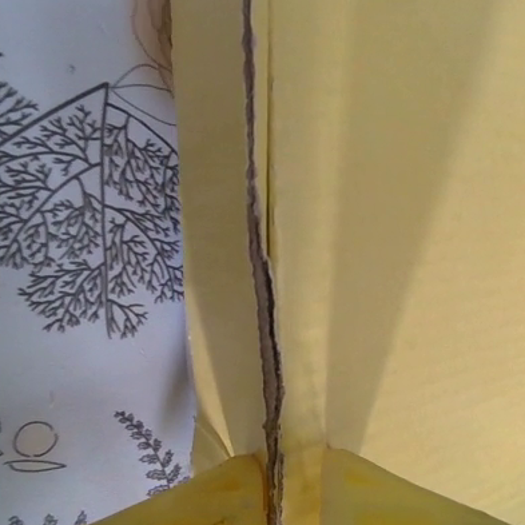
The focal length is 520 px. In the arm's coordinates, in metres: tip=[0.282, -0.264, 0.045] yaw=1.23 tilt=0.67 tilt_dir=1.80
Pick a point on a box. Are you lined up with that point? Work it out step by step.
Box: at (466, 238)
Where the gripper would land if lowered straight down: (293, 482)
Error right in the image ~ 0.040 m
Error up in the image ~ 0.043 m
Image right, in the arm's axes = (cos(yaw), sin(yaw)) = (cos(1.23), sin(1.23)) = (0.334, 0.942)
Image up, in the arm's axes = (-sin(yaw), cos(yaw)) = (-0.942, 0.334)
Move = error right * image right + error up * image up = 0.040 * (0.334, 0.942) + 0.043 * (-0.942, 0.334) = (-0.027, 0.052) m
Target = tip + move = (0.282, -0.264) + (-0.027, 0.052) = (0.255, -0.212) m
Distance to move = sqrt((-0.027)**2 + 0.052**2) = 0.059 m
Lined up (within 0.02 m)? 0.059 >= 0.02, so no
